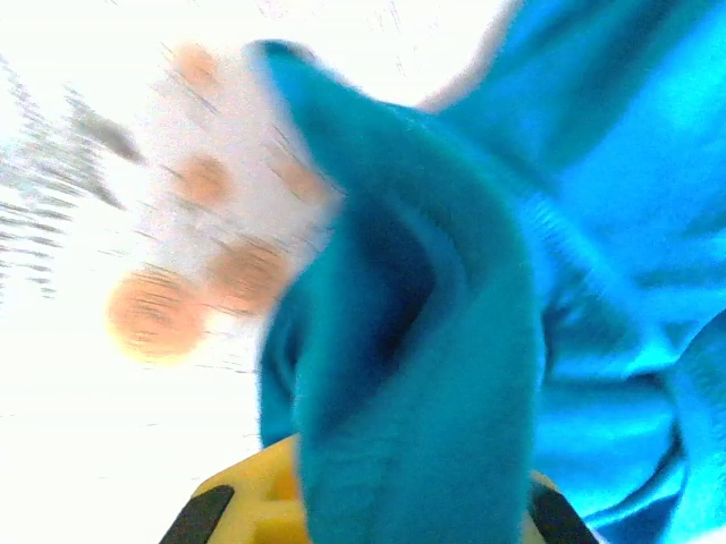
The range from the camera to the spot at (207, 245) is 0.168 m.
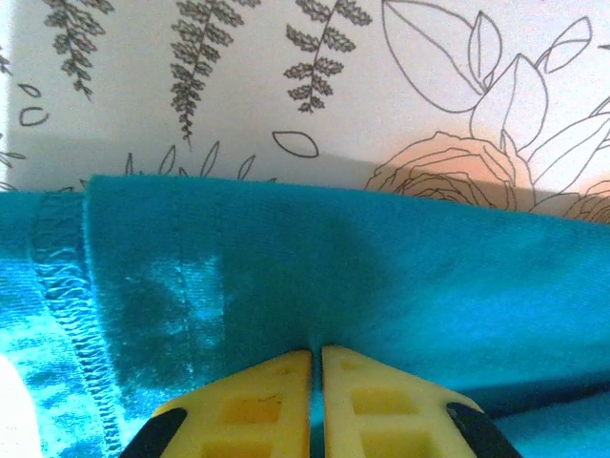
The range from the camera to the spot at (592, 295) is 0.085 m.
